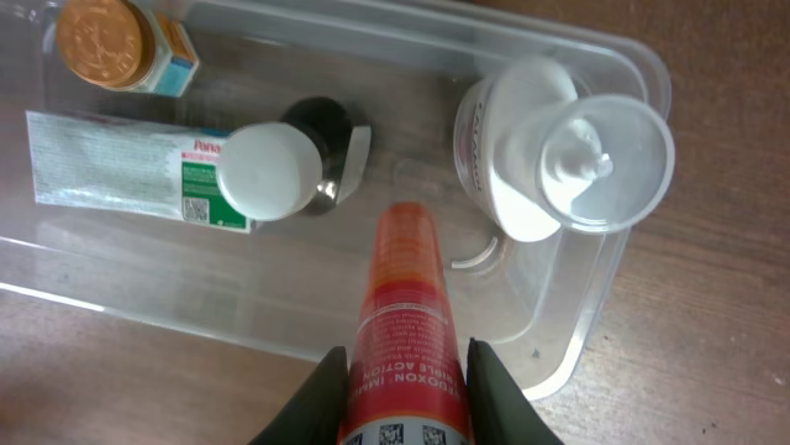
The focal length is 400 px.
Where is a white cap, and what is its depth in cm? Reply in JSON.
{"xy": [269, 172], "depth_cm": 12.4}
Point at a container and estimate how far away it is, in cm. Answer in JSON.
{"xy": [262, 291], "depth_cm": 26.4}
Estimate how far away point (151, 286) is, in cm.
27.0
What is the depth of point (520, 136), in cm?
10.9
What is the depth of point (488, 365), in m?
0.079
